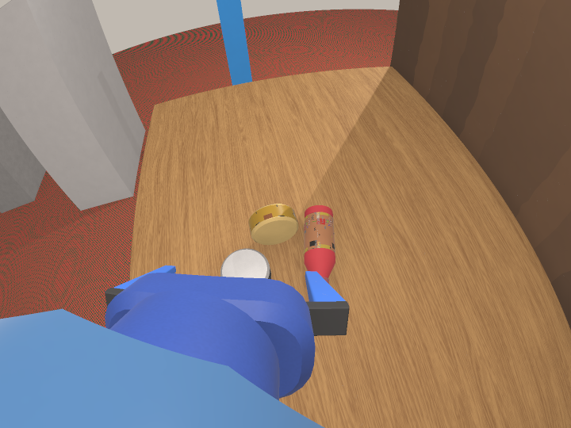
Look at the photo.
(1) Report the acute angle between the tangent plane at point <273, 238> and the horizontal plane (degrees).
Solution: 90
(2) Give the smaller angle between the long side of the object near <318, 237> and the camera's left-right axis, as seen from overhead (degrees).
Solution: 88
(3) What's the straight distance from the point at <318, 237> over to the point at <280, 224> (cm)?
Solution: 6.7
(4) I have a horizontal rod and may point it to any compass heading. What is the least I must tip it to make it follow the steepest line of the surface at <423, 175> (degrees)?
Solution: 0
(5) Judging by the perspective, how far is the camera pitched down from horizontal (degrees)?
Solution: 55
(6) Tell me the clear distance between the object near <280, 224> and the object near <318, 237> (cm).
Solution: 1.1
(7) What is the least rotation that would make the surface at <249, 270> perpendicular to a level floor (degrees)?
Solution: 90
